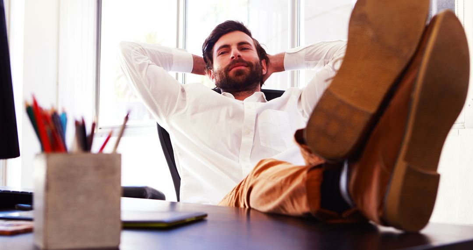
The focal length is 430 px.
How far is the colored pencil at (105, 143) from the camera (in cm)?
43.0
